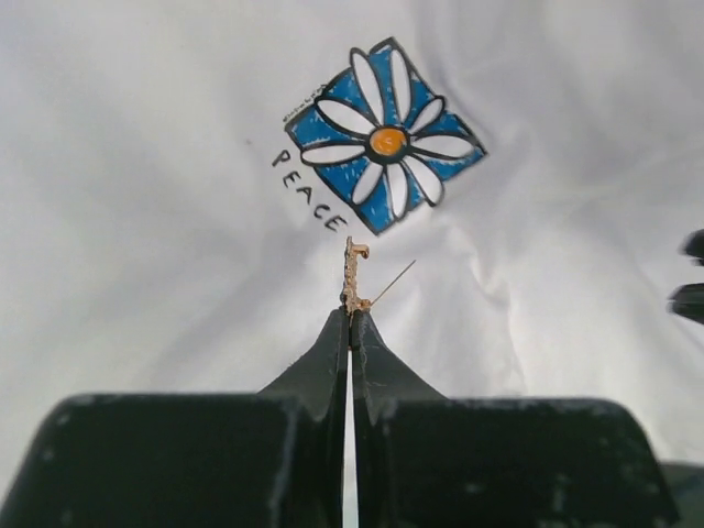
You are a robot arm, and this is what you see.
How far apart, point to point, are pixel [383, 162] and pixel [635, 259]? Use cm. distance from pixel [383, 162] to pixel [635, 259] is roughly 15.5 cm
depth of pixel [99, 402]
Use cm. Along the camera's viewing axis, pixel [99, 402] is 3.4 cm out.
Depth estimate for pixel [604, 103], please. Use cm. Pixel [604, 103] sits 21.6 cm from the camera.
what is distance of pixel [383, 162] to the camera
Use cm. The z-distance from the camera to pixel [383, 162] is 21.5 cm.
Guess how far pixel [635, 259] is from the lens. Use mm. The depth of pixel [635, 259] is 241 mm.
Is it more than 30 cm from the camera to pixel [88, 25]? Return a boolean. False
